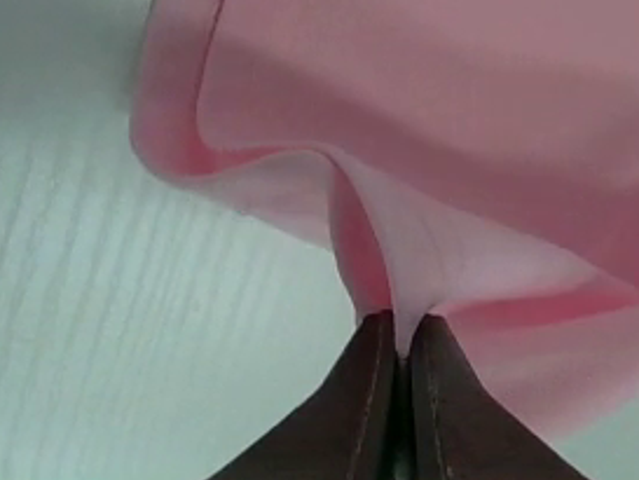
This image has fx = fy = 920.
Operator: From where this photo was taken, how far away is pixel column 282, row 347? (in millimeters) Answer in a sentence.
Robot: Relative to the camera, pixel column 282, row 347 sits at a depth of 218mm.
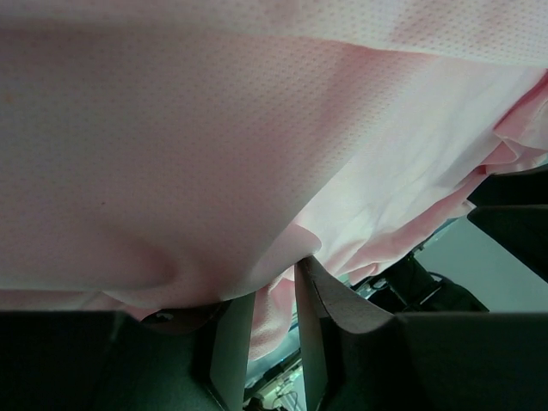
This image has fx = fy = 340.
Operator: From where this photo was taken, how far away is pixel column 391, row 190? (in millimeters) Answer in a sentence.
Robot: Relative to the camera, pixel column 391, row 190 sits at a depth of 218mm.
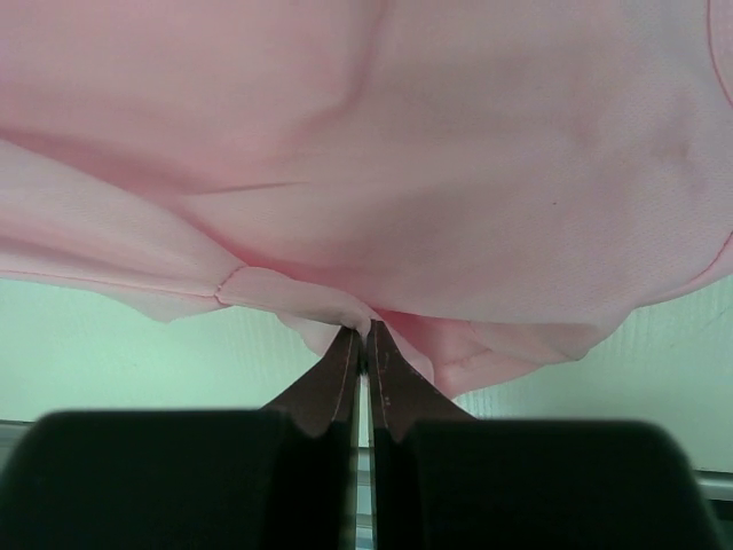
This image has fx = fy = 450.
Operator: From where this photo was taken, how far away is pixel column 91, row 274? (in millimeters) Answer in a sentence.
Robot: Relative to the camera, pixel column 91, row 274 sits at a depth of 213mm.
